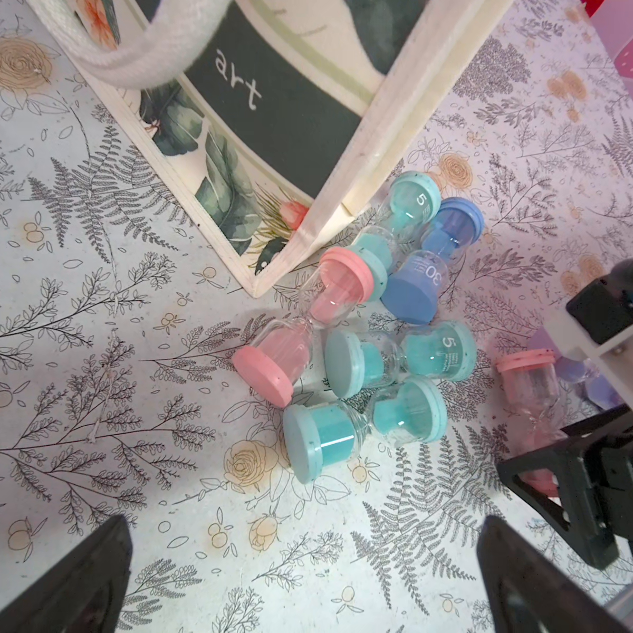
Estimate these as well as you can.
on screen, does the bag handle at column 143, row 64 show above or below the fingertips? above
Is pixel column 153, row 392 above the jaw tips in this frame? yes
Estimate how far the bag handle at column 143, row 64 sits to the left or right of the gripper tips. left 57 mm
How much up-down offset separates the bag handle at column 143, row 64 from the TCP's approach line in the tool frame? up 109 mm
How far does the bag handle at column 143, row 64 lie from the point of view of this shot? 123 mm
